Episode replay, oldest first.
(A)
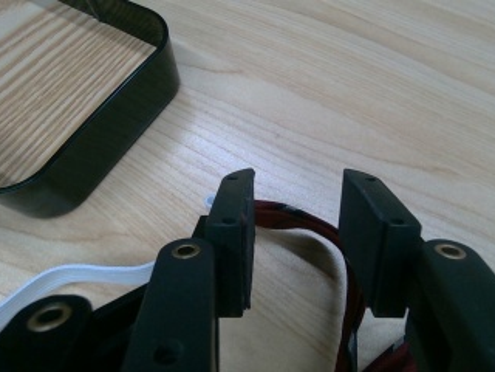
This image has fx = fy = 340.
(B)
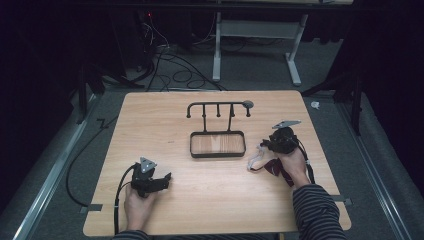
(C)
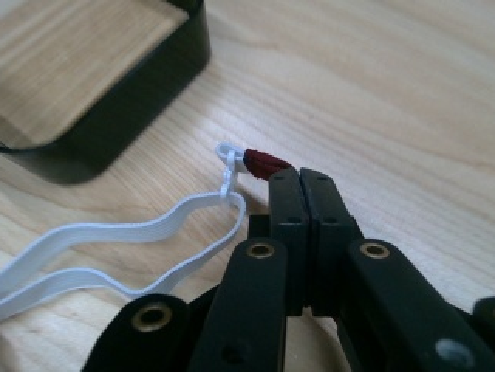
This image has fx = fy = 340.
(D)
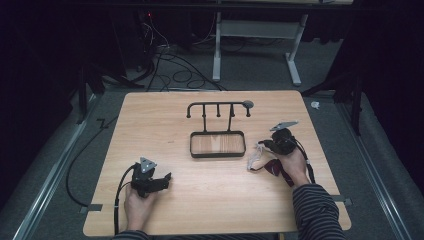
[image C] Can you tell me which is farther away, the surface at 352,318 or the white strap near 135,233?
Comparing the white strap near 135,233 and the surface at 352,318, the more distant object is the white strap near 135,233.
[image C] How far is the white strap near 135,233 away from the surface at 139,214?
Straight-line distance, the white strap near 135,233 to the surface at 139,214: 0.7 centimetres.
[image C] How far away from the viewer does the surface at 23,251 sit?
The surface at 23,251 appears at a camera distance of 12.9 centimetres.
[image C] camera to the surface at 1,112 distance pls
The surface at 1,112 lies at roughly 14.4 centimetres from the camera.
